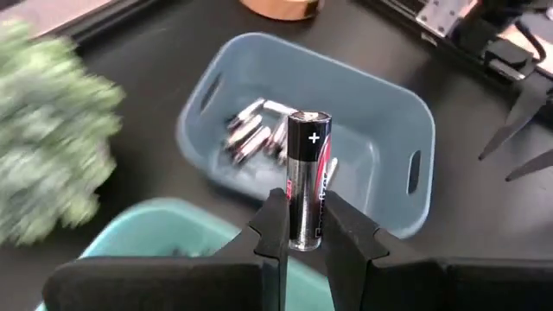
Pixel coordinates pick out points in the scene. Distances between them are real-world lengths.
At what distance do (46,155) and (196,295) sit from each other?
20.2cm

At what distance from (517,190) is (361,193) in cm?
21.7

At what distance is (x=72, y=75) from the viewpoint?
0.17 metres

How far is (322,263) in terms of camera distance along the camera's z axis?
25.7cm

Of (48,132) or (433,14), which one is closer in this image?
(48,132)

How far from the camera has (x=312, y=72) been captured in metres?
0.29

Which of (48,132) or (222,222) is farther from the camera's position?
(222,222)

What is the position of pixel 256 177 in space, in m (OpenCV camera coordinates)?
(-0.023, 0.018, 0.279)

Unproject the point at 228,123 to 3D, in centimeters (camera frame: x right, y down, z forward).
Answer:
(-5.3, -3.8, 29.6)

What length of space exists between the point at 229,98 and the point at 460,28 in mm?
366

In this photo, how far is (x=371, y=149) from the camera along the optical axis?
12.56 inches

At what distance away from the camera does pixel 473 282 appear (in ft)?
0.12

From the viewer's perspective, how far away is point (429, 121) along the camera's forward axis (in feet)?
0.89

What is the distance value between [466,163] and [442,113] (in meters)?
0.07

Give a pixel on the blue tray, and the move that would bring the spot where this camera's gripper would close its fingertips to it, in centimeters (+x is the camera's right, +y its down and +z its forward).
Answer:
(379, 130), offset (10.2, -5.2, 20.2)

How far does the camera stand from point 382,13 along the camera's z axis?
0.45 m

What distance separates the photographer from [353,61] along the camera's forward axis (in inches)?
14.99

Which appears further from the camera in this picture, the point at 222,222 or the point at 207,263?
the point at 222,222
